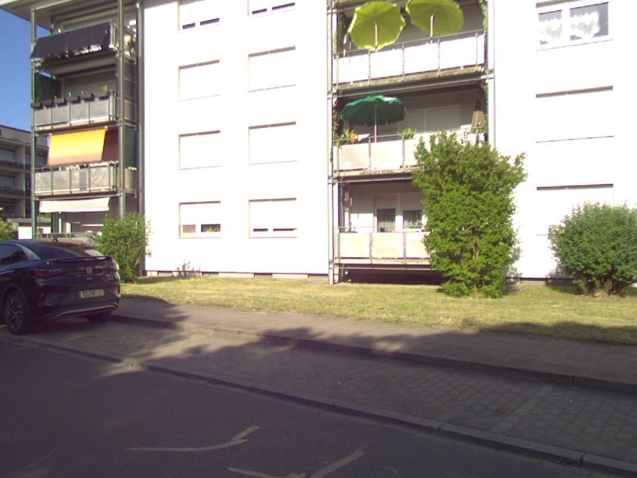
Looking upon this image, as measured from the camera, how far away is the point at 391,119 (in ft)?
62.3

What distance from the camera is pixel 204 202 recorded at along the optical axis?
21.6 metres

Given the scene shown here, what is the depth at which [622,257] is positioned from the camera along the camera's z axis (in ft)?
43.7

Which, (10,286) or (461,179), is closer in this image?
(10,286)

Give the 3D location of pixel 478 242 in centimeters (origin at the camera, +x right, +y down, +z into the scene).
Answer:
(369, 9, 1350)

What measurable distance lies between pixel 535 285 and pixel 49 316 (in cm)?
1429

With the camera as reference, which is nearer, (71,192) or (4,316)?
(4,316)

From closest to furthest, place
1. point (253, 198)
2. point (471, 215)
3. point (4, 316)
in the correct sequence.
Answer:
1. point (4, 316)
2. point (471, 215)
3. point (253, 198)

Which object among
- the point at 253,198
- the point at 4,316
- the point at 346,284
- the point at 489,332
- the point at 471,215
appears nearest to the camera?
the point at 489,332

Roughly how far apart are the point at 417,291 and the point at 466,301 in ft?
11.7

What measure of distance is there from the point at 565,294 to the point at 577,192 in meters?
4.15

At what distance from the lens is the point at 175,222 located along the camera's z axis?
22.0 meters

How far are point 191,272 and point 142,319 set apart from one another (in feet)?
39.8

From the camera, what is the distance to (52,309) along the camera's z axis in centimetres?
845

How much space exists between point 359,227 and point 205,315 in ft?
34.8

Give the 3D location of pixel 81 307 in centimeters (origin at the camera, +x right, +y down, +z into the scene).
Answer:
(-403, 114, 889)

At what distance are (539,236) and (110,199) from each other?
53.7 ft

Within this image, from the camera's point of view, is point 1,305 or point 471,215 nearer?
point 1,305

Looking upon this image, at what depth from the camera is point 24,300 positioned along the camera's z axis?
28.2 ft

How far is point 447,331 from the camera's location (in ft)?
27.1

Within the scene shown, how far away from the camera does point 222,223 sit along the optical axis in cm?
2123

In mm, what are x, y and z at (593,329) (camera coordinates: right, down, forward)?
(3732, 1208, 8135)

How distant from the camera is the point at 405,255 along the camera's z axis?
1722cm
